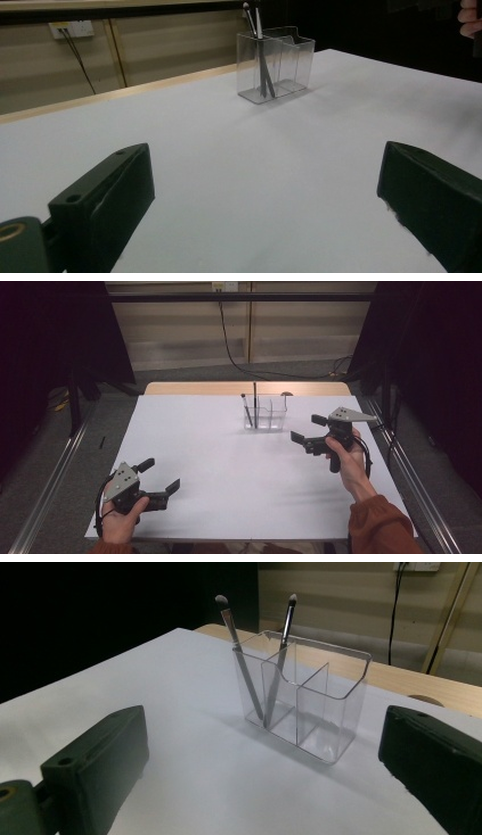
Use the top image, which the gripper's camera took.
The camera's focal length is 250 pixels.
### I'd like to know the width of the holder at [281, 65]. Answer in cm.
13.2 centimeters

